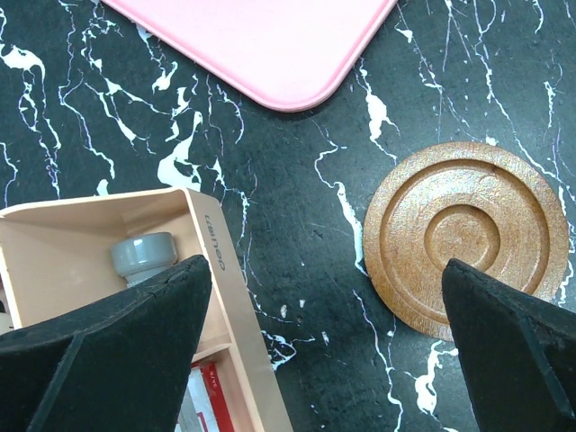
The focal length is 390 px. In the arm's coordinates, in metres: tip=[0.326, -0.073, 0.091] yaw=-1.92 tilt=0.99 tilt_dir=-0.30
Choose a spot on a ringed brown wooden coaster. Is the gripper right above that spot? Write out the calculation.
Ringed brown wooden coaster: pixel (466, 206)
Spot straight below the gripper: (338, 264)
Offset right in the image ~ 0.072 m
Offset up in the image ~ 0.031 m
Image right, in the arm's axes = (cos(yaw), sin(yaw)) = (cos(-1.92), sin(-1.92)) = (-0.342, -0.940)
Image up, in the arm's axes = (-sin(yaw), cos(yaw)) = (0.940, -0.342)
Move = offset right * image right + offset up * image up = 0.072 * (-0.342, -0.940) + 0.031 * (0.940, -0.342) = (0.005, -0.078) m
Goal = tip + move = (0.326, -0.073) + (0.005, -0.078) = (0.331, -0.151) m
Distance to move = sqrt(0.005**2 + (-0.078)**2) = 0.078 m
Lined up (within 0.02 m)? 0.078 >= 0.02, so no
